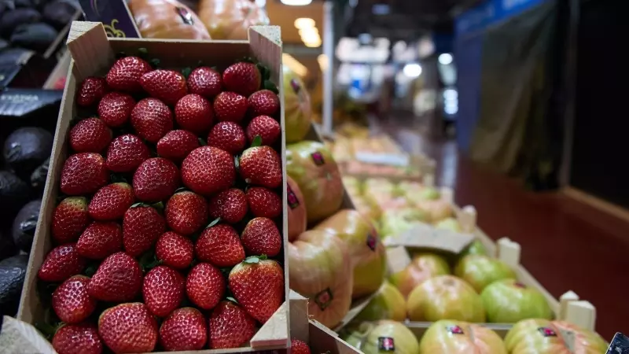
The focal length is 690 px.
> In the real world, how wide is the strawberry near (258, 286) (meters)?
0.041m
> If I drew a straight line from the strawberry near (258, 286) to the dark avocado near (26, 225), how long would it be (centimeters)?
27.0cm
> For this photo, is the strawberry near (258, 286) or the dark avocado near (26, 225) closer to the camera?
the strawberry
